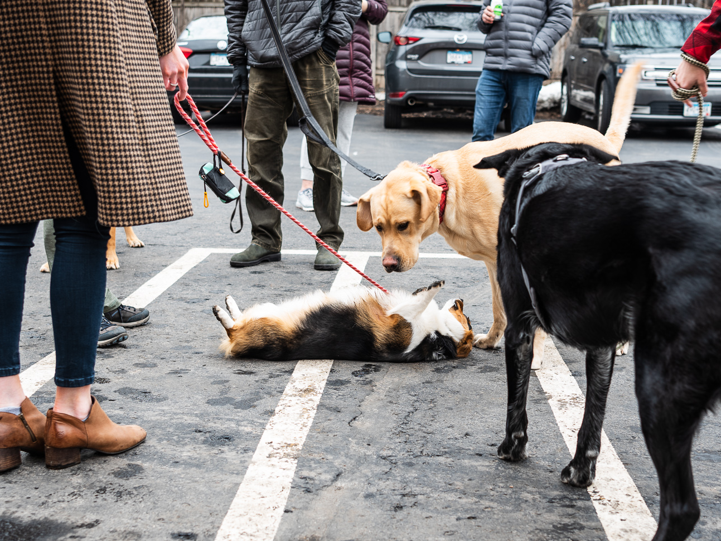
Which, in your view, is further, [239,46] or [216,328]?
[239,46]

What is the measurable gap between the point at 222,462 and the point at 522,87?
500 cm

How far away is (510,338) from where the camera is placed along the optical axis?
2714 mm

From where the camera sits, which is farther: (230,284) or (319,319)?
(230,284)

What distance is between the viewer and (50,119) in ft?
8.23

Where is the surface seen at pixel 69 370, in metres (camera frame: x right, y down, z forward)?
(-0.90, 0.31, 2.69)

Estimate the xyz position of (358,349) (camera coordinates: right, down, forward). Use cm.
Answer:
(-1, 35, 382)

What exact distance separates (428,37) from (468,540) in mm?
11279

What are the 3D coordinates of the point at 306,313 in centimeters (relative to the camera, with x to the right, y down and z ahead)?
(-24, 20, 392)

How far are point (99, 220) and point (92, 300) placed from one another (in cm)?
30

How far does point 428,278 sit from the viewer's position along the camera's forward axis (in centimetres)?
532

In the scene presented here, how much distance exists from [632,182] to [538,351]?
75.1 inches

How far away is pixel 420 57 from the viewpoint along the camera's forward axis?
12.8 m

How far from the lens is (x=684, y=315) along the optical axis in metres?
1.89

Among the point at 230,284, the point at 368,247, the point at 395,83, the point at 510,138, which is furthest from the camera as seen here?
the point at 395,83

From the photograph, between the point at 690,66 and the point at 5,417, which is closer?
the point at 5,417

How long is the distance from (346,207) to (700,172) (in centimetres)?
587

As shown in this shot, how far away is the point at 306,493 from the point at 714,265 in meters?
1.36

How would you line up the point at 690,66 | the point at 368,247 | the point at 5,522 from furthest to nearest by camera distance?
the point at 368,247, the point at 690,66, the point at 5,522

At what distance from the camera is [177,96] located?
3.30 metres

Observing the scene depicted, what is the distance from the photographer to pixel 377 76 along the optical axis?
69.5 feet

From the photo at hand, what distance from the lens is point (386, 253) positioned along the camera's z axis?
13.5 ft

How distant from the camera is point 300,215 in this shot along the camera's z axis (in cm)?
715
